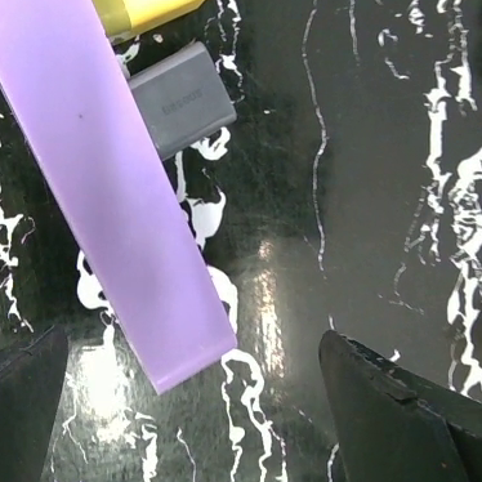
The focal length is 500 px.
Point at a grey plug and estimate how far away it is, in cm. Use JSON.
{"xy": [182, 94], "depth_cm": 16.5}
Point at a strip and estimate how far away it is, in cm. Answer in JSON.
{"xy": [96, 161], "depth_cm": 13.7}
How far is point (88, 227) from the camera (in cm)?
14.0
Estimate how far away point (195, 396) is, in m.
0.216
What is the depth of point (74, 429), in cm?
20.2
